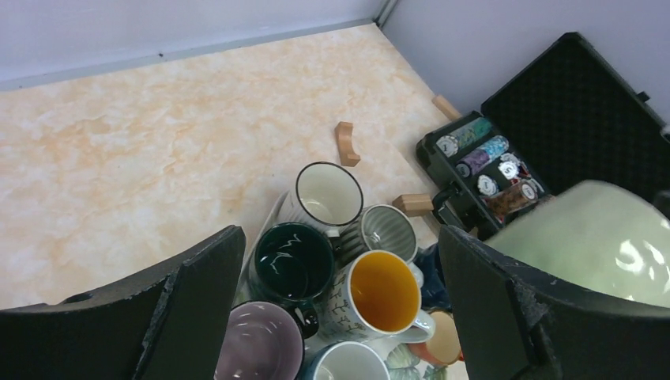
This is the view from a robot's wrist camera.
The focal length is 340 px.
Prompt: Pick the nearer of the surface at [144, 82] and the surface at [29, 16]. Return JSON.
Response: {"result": "surface at [29, 16]"}

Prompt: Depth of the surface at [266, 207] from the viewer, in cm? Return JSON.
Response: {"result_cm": 48.4}

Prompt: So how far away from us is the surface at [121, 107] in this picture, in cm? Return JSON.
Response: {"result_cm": 46.4}

